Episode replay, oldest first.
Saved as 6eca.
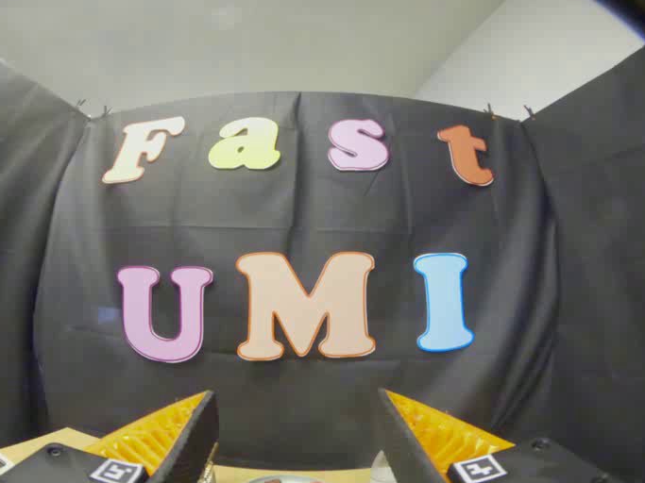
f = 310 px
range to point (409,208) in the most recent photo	32.3 inches
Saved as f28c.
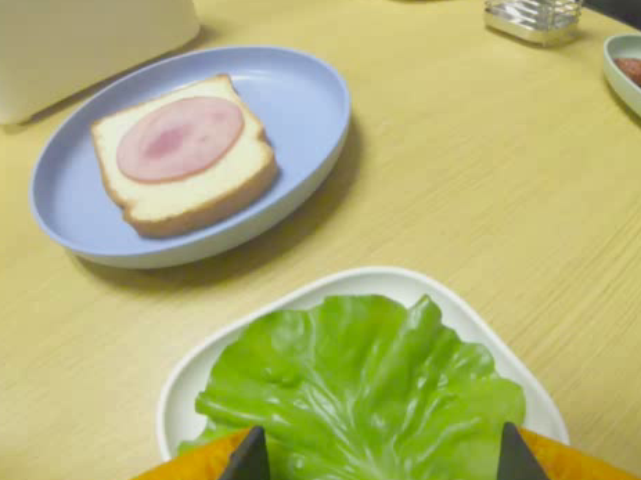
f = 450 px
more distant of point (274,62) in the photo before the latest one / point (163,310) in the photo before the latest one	point (274,62) in the photo before the latest one
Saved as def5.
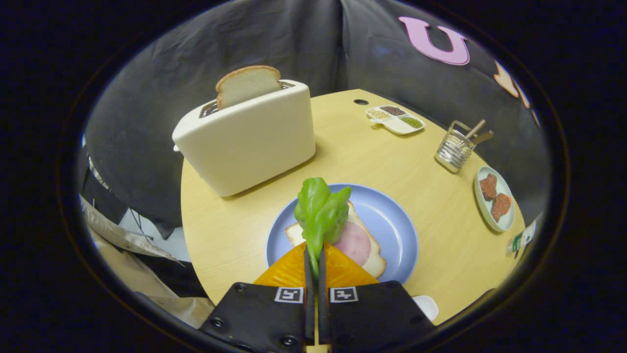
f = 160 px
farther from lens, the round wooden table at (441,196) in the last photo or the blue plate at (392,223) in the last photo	the round wooden table
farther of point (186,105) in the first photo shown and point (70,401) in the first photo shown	point (186,105) in the first photo shown
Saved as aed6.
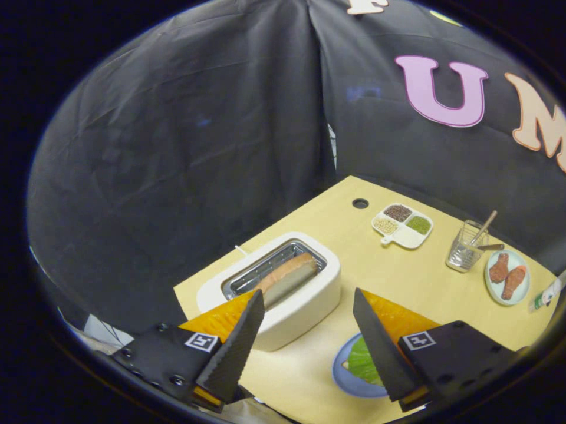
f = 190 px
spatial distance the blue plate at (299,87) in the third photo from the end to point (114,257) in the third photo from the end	7.2 inches
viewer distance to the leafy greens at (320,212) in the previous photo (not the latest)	5.7 inches
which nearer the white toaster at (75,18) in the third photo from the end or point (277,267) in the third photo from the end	point (277,267) in the third photo from the end
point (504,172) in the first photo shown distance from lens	33.1 inches
